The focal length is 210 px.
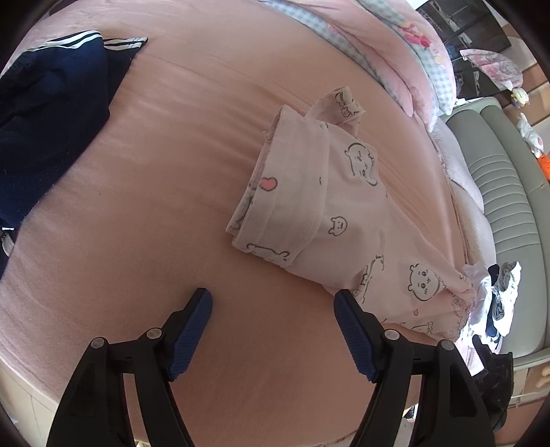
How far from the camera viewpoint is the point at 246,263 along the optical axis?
0.13 meters

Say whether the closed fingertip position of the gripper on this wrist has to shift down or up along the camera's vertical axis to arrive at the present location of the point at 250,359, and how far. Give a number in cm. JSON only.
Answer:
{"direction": "down", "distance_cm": 4.2}

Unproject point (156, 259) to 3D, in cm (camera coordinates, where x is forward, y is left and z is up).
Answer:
(10.7, 6.6, -1.4)

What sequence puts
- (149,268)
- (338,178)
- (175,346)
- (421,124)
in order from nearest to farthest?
(175,346) → (149,268) → (338,178) → (421,124)

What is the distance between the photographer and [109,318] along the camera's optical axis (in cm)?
8.3

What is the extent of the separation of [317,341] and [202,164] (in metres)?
0.15

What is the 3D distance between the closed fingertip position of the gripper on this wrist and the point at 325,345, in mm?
65

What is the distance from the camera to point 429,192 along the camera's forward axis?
372mm

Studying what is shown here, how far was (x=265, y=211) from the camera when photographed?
0.333 ft

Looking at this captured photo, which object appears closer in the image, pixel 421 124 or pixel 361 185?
pixel 361 185

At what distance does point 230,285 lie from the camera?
0.12 meters

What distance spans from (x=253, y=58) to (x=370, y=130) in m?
0.22

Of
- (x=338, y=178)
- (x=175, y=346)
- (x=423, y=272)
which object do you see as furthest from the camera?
(x=423, y=272)

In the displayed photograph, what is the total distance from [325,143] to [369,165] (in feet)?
0.15

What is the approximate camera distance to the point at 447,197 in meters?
0.48

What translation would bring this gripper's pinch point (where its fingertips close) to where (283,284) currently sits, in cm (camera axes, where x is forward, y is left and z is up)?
(1.2, -0.8, 0.1)

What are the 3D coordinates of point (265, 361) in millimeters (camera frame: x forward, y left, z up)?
(119, 4, -81)

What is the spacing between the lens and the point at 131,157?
11.4 centimetres

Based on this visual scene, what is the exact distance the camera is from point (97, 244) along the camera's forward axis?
0.09 metres

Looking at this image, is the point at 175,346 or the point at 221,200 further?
the point at 221,200

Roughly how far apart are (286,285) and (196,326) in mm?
73

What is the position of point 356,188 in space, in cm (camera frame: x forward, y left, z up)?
(12.9, -5.5, 3.0)

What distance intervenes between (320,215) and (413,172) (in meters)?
0.38

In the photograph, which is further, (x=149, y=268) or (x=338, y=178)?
(x=338, y=178)

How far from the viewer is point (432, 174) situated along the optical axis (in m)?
0.45

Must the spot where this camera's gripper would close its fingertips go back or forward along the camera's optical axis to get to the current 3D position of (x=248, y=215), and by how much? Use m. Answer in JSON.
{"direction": "back", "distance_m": 0.028}

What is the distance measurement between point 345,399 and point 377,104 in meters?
0.56
